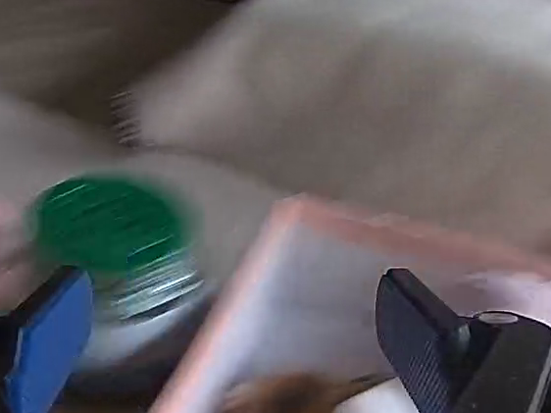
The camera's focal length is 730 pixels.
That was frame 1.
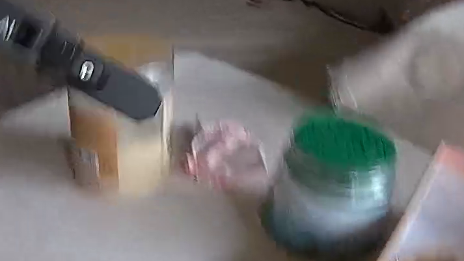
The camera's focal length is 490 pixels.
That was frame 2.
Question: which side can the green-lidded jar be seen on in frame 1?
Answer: left

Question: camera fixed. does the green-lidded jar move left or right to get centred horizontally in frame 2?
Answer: left

